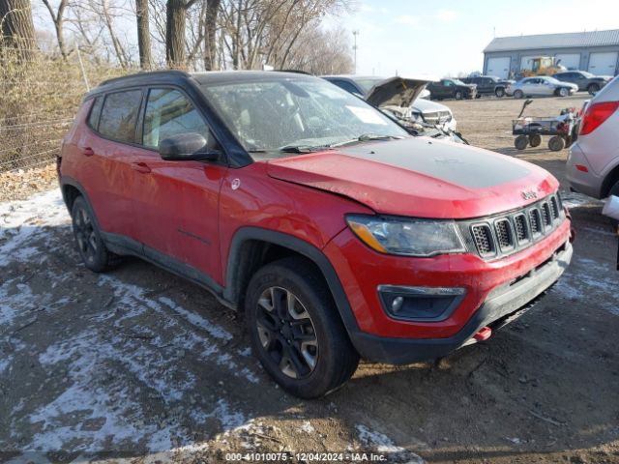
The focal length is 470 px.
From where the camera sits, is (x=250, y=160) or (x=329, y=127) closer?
(x=250, y=160)

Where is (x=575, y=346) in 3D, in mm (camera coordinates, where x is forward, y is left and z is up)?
(3197, -1821, -783)

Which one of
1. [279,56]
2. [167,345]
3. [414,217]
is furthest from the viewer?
[279,56]

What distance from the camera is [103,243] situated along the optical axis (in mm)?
4535

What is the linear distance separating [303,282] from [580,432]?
165 centimetres

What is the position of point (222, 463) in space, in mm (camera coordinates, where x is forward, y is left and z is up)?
(2316, 429, -1147)

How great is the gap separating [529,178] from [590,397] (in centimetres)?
131

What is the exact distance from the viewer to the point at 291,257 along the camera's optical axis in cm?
269

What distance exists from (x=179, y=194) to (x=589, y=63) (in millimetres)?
74233

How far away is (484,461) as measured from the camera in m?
2.29

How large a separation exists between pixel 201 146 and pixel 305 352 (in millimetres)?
1412

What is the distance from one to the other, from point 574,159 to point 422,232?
406cm

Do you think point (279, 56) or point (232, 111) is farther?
point (279, 56)

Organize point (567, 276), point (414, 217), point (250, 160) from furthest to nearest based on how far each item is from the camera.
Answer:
1. point (567, 276)
2. point (250, 160)
3. point (414, 217)

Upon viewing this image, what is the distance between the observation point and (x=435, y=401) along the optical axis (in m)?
2.71

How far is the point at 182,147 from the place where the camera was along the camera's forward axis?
287cm

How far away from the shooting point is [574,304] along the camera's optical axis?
3.76 m

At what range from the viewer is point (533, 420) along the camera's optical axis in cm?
253

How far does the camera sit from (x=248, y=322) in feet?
9.71

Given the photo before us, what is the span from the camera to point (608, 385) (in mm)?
2803

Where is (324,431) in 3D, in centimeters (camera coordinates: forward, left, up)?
(250, -8, -107)

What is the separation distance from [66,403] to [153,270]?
2.08m

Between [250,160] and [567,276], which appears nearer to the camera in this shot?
[250,160]
